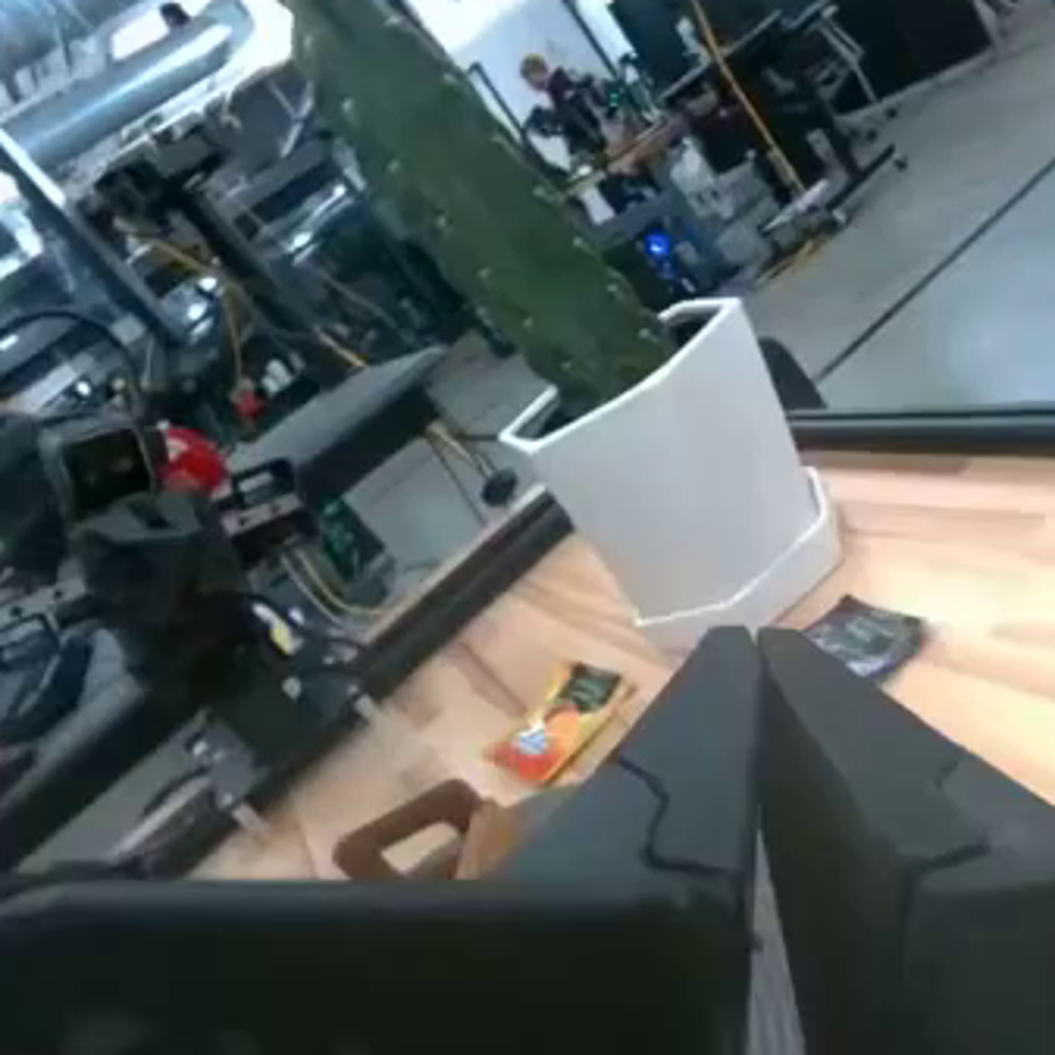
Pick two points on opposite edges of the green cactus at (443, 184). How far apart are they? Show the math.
Physical span ≈ 6.4 cm
Opposite edges: (398, 222), (502, 136)
Apparent span = √((502 - 398)² + (222 - 136)²) = 135 px
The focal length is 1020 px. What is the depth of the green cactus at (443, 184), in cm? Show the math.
Distance = focal length · physical span / apparent span = 1020 · 6.4 / 135 = 48.4 cm
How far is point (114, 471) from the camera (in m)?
0.56
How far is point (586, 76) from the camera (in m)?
5.08
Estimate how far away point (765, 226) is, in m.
5.11
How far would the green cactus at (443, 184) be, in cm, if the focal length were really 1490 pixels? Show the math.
Distance = focal length · physical span / apparent span = 1490 · 6.4 / 135 = 70.6 cm
